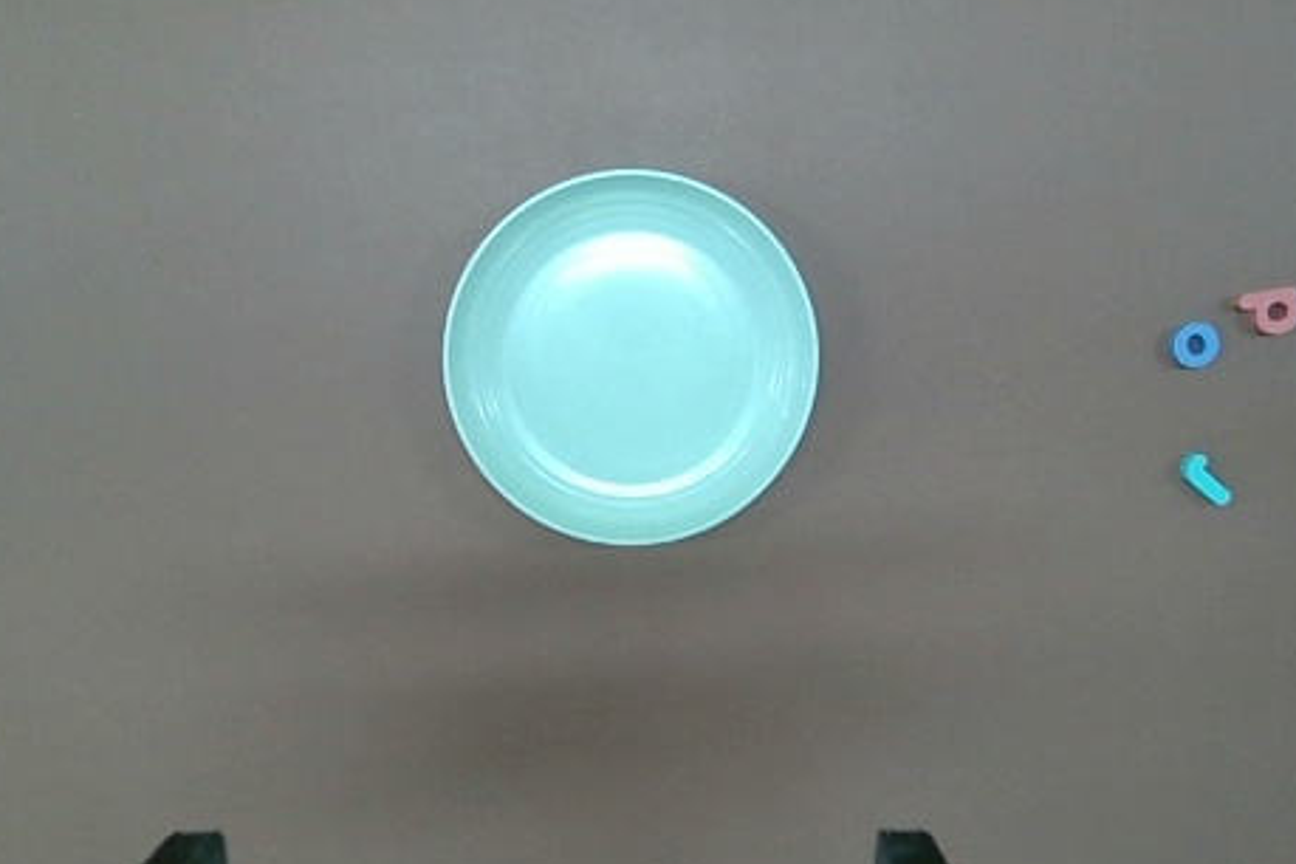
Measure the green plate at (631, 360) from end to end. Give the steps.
Real span ≈ 19.8 cm
Endpoints: (631, 170), (631, 546)
Apparent span = 546 − 170 = 376 px
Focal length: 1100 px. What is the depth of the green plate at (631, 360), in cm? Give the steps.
Depth = focal length × real span ÷ apparent span = 1100 × 19.8 ÷ 376 = 57.9 cm
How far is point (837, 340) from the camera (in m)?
0.600
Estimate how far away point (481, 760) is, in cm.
63.2
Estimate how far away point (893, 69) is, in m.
0.580
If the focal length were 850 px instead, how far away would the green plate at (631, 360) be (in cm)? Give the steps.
Depth = focal length × real span ÷ apparent span = 850 × 19.8 ÷ 376 = 44.8 cm
